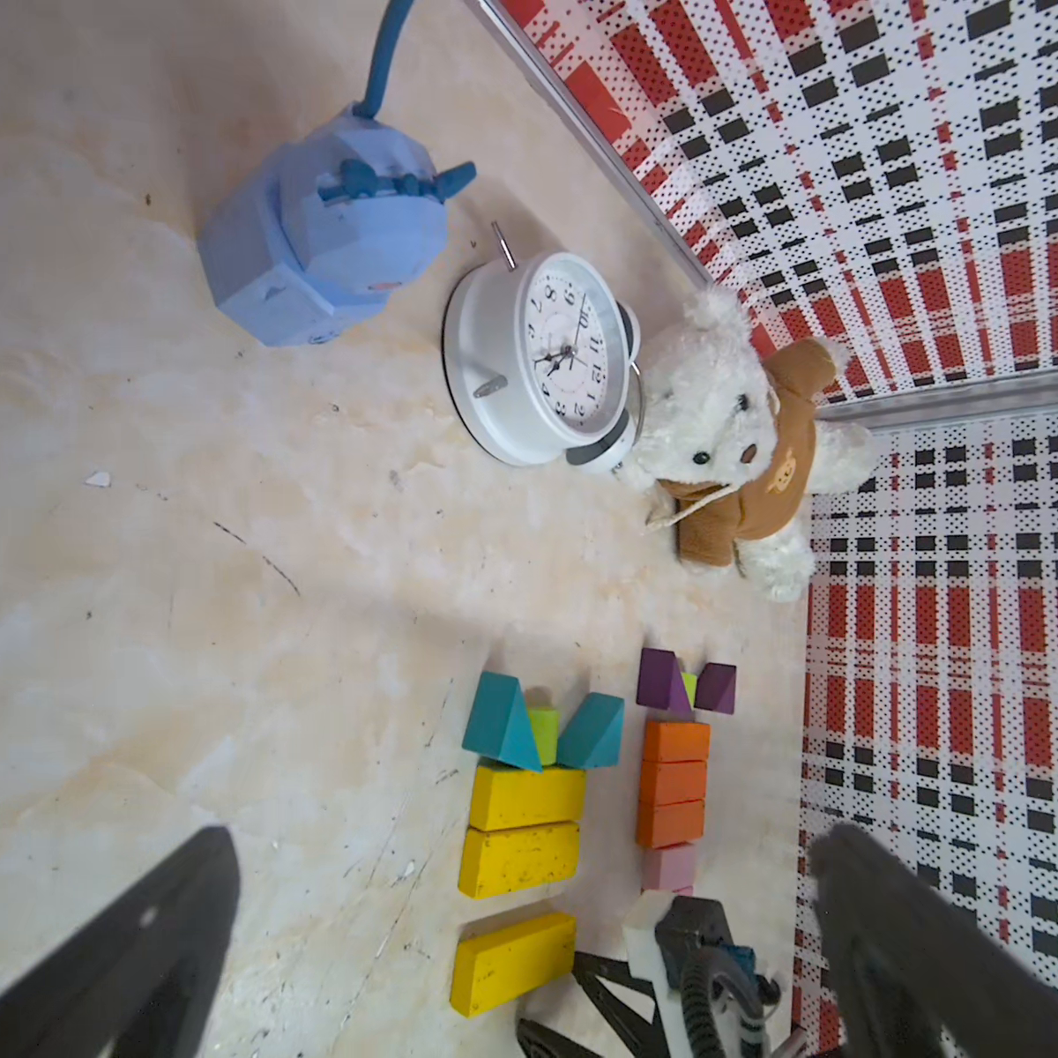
Not the length, the width: how wide is the short yellow block @ [512, 960]? Round it.
Around 4 cm.

Estimate the distance from the camera to the blue toy @ [324, 233]. Round it.
Around 19 cm.

How far away from the viewer does the short yellow block @ [512, 960] sit? Round it.
Around 34 cm.

